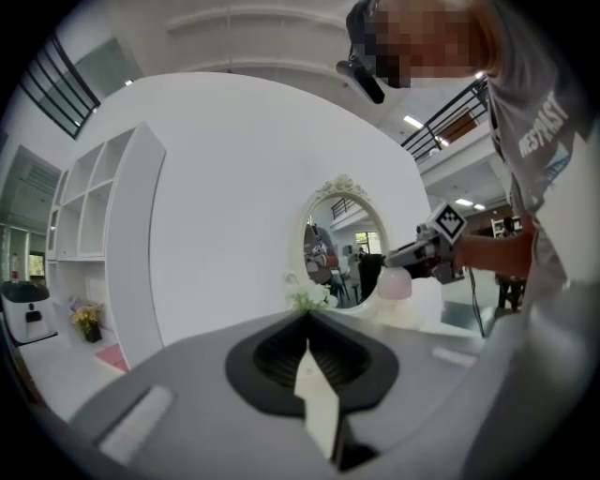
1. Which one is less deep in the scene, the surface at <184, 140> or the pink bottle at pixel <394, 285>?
pink bottle at pixel <394, 285>
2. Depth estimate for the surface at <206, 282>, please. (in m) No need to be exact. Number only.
0.55
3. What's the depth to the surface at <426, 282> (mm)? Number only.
775
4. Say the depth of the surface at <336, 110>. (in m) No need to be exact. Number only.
0.88
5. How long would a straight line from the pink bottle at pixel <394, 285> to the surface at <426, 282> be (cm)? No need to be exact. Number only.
89
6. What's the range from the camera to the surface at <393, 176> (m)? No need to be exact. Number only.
0.87
